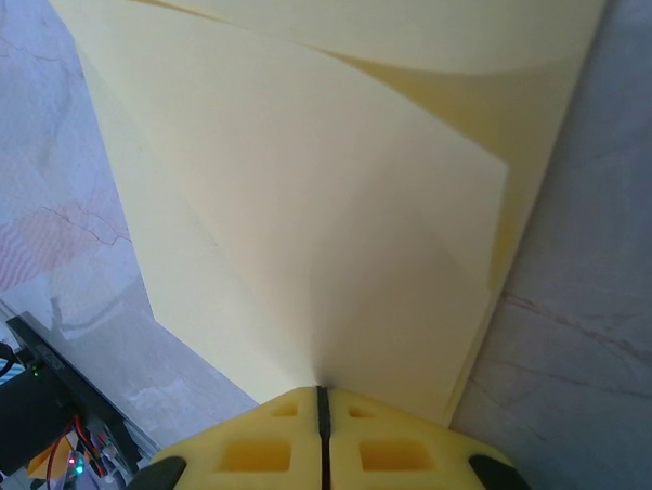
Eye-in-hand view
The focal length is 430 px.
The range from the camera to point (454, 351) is 6.3 centimetres.
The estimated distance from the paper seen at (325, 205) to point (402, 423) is 3.9 centimetres.
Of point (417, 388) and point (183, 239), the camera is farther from point (183, 239).
